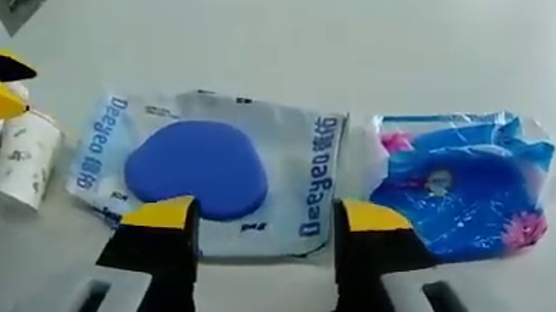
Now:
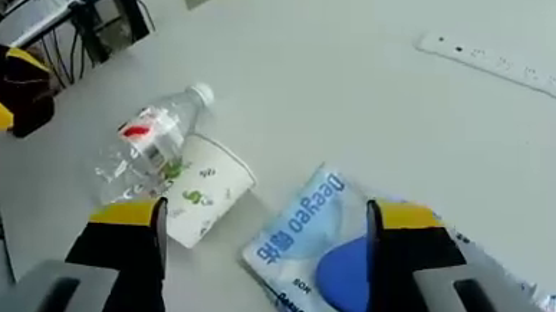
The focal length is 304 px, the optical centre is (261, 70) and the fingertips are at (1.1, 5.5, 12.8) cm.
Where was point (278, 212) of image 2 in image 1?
[78, 141]
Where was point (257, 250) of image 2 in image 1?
[77, 182]
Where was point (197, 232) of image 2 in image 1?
[31, 186]
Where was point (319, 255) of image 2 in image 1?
[123, 163]
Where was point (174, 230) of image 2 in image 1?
[11, 189]
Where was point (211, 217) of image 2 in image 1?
[37, 170]
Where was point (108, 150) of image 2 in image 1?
out of view
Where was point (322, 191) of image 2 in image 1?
[110, 113]
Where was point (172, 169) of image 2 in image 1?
out of view
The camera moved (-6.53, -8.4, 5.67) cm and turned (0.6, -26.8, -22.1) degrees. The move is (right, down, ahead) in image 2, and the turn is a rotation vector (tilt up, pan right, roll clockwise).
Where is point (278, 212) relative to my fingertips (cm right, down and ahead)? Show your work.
Same point in image 1: (78, 141)
Lens distortion: too large to triangulate
Depth ≈ 23.7 cm
Right of the camera ≈ 1.4 cm
Down from the camera ≈ 12.0 cm
From the fingertips = (right, down, depth) - fingertips = (1.4, 12.0, 23.7) - (1.1, 5.5, 12.8) = (0.3, 6.5, 10.9) cm
Between the fingers? no
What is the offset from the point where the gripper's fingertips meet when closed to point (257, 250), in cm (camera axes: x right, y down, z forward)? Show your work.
Same point in image 1: (77, 182)
Lens distortion: too large to triangulate
Depth ≈ 19.8 cm
Right of the camera ≈ -0.3 cm
Down from the camera ≈ 13.4 cm
From the fingertips = (right, down, depth) - fingertips = (-0.3, 13.4, 19.8) - (1.1, 5.5, 12.8) = (-1.4, 7.9, 7.0) cm
Between the fingers? no
